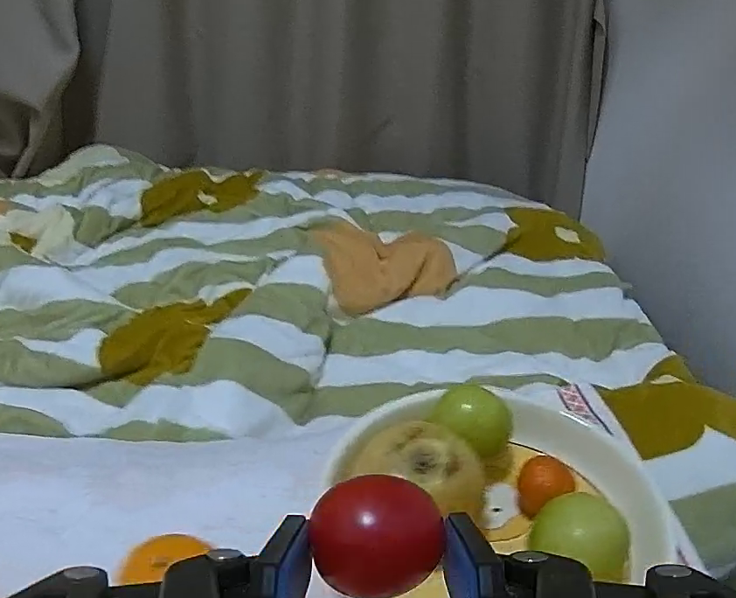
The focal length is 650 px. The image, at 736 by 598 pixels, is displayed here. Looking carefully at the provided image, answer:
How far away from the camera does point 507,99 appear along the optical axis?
1.456m

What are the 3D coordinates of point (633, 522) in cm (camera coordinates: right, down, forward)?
(15.8, 12.9, 34.7)

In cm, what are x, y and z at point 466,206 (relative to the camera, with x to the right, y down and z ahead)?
(18.3, -17.5, 121.4)

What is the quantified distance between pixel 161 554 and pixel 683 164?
1073mm

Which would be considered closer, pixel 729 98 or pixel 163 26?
pixel 729 98

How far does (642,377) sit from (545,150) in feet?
2.790

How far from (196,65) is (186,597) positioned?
4.646 feet

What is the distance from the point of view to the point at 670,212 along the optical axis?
1099mm

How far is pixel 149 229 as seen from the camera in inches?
42.41

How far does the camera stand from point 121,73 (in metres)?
1.274

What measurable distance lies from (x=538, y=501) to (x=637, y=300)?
0.976 m

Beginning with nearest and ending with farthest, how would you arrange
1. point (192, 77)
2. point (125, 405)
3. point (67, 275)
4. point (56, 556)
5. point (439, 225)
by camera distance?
point (56, 556), point (125, 405), point (67, 275), point (439, 225), point (192, 77)

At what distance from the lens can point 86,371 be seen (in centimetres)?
73.1

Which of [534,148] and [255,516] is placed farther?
[534,148]

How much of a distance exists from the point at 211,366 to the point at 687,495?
504 mm

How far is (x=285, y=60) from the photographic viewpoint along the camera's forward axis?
4.447 feet

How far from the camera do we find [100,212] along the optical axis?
1.069 metres

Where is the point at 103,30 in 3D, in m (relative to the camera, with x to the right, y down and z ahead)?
(-0.551, -0.581, 1.216)

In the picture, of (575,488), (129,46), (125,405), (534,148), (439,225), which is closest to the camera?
(575,488)

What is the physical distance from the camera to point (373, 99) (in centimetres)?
142.0

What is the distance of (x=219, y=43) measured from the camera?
4.297ft

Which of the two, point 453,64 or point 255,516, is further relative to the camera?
point 453,64

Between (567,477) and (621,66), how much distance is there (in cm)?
113.2
